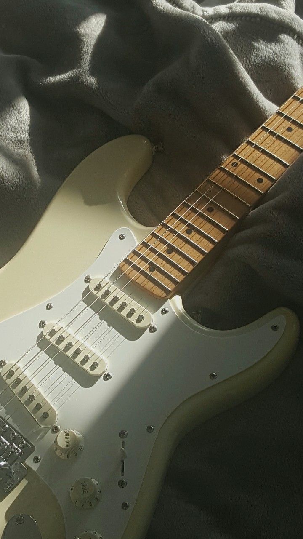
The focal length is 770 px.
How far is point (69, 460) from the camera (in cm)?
69.2
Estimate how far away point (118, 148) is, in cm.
87.5
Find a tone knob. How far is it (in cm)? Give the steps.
Position in the image: (85, 492)
Edges: (78, 506), (92, 478)
Apparent size = sqrt((92 - 78)**2 + (506 - 478)**2) = 31 px
Actual size ~ 2.8 cm
Distance = focal length * actual size / apparent size = 770 * 2.8 / 31 = 69.5 cm
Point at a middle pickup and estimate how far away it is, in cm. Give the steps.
Position in the image: (75, 348)
Edges: (45, 325), (104, 372)
Apparent size = sqrt((104 - 45)**2 + (372 - 325)**2) = 75 px
Actual size ~ 7.2 cm
Distance = focal length * actual size / apparent size = 770 * 7.2 / 75 = 73.9 cm
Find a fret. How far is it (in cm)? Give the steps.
Position in the image: (275, 147)
Edges: (253, 134), (295, 159)
Apparent size = sqrt((295 - 253)**2 + (159 - 134)**2) = 49 px
Actual size ~ 5.3 cm
Distance = focal length * actual size / apparent size = 770 * 5.3 / 49 = 83.3 cm
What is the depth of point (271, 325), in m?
0.740
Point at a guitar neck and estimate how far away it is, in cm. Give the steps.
Position in the image: (216, 204)
Edges: (141, 286), (302, 87)
Apparent size = sqrt((302 - 141)**2 + (286 - 87)**2) = 256 px
Actual size ~ 27.0 cm
Distance = focal length * actual size / apparent size = 770 * 27.0 / 256 = 81.2 cm
